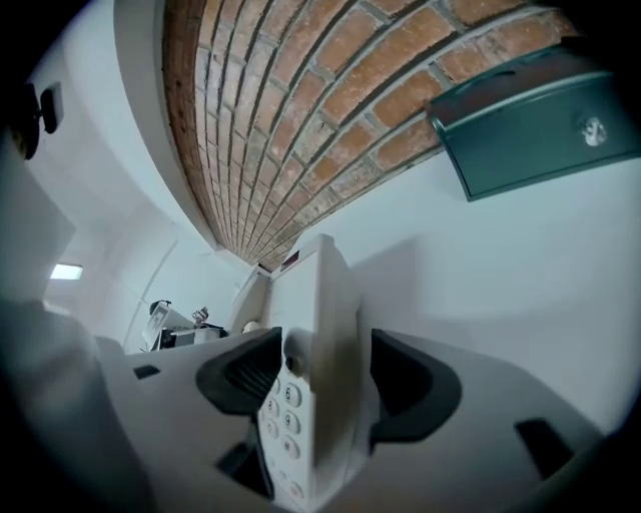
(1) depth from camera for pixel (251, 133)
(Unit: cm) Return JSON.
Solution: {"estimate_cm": 29.3}
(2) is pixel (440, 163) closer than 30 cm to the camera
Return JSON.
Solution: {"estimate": true}
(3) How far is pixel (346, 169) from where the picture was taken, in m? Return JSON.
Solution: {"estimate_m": 0.287}
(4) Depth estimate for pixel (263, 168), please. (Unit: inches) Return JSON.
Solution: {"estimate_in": 15.2}
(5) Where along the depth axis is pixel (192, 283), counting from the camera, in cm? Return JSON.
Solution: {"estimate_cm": 211.5}
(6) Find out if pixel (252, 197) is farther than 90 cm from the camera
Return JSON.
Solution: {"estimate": false}
